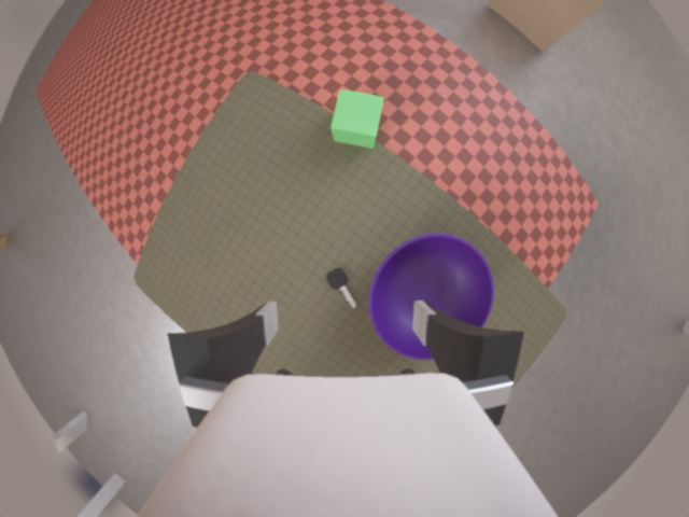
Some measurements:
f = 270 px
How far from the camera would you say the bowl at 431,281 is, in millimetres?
309mm
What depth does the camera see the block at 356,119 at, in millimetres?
246mm
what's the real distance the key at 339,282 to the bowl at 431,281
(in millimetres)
110mm
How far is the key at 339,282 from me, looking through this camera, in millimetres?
315mm
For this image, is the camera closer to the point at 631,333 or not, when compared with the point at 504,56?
no
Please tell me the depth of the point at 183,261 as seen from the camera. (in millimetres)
325mm
